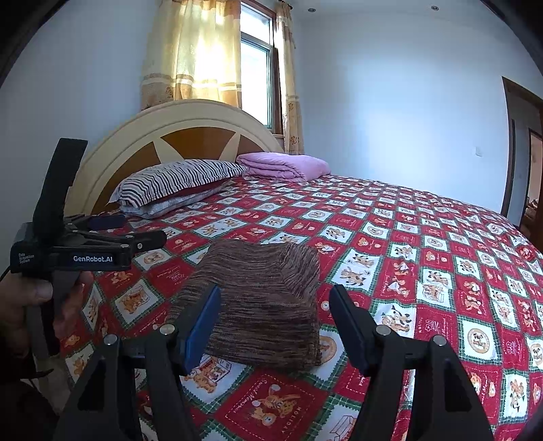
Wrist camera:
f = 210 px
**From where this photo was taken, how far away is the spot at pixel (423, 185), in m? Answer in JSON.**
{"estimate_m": 1.66}

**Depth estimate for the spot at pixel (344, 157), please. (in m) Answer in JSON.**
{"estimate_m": 2.00}

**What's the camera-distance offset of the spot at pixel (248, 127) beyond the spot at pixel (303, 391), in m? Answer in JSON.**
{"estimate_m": 1.24}

